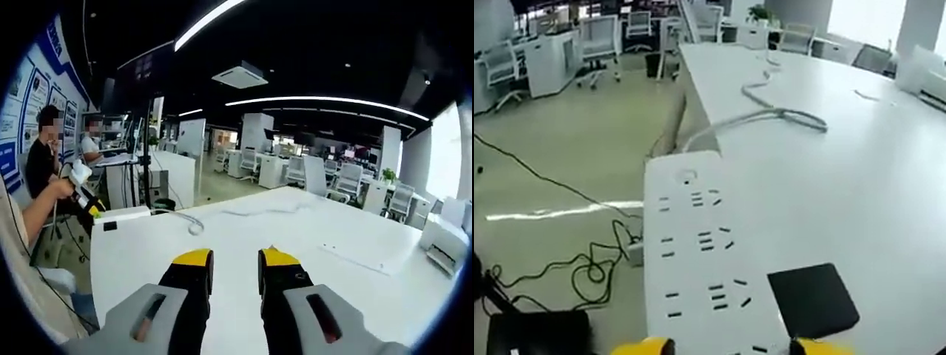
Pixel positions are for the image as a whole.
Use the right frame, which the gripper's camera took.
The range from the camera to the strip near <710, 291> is 14 cm.
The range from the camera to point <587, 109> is 241 cm.
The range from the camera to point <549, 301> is 83 cm.
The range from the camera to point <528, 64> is 253 cm.
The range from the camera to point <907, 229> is 21 cm.
